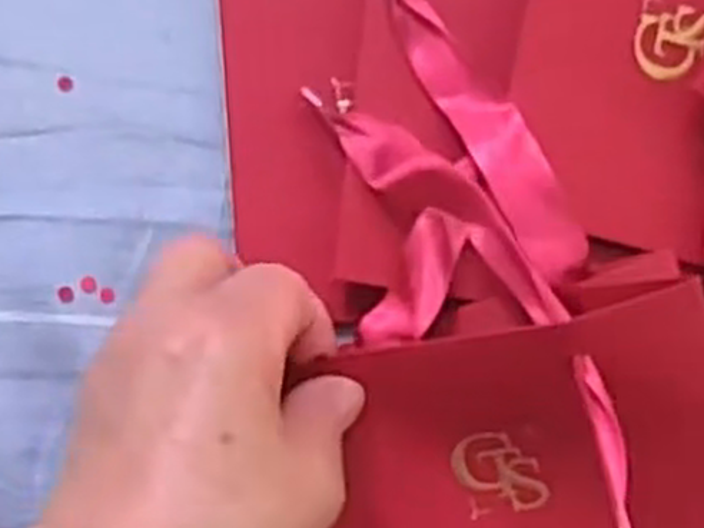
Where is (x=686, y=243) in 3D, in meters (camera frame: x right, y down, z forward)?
(0.106, -0.006, 0.371)

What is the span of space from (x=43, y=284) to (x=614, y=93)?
19.7cm

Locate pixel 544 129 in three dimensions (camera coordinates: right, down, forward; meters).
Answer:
(0.061, -0.042, 0.369)

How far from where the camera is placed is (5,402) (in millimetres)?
368

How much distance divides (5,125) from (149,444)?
15.0cm

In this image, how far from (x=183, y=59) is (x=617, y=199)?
15.3 cm

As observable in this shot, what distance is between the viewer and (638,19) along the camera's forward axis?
1.258 feet

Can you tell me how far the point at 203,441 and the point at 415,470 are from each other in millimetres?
98

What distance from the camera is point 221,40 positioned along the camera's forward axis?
1.287 feet

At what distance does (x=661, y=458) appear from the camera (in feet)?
1.128

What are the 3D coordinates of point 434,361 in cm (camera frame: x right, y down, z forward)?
(2.5, 3.0, 35.1)

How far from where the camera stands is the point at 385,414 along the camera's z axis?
357 mm

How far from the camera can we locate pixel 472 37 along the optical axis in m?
0.372

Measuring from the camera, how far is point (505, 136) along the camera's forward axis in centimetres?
36.4

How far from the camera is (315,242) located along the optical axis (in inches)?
14.94

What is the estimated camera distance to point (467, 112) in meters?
0.372

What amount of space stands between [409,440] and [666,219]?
0.108 metres
